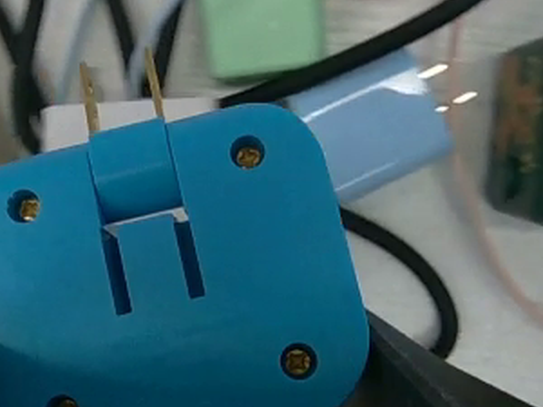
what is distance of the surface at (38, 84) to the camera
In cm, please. approximately 25 cm
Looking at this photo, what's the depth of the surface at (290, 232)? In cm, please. approximately 12 cm
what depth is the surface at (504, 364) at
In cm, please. approximately 27 cm
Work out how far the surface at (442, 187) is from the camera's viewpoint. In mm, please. approximately 267 mm
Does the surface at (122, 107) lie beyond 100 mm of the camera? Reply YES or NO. YES
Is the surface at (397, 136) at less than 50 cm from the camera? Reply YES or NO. YES
